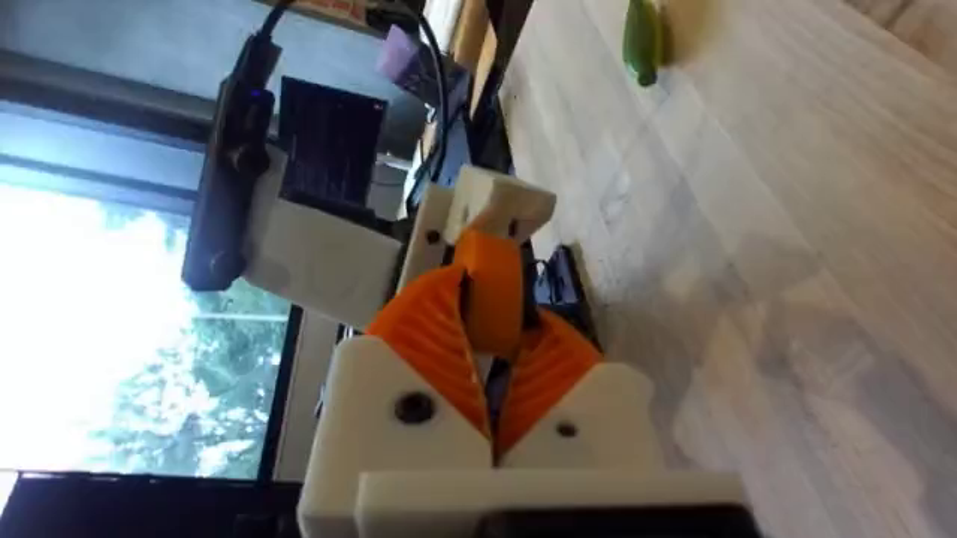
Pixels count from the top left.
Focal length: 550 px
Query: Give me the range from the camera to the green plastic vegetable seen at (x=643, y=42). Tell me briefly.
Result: 43.2 cm from the camera.
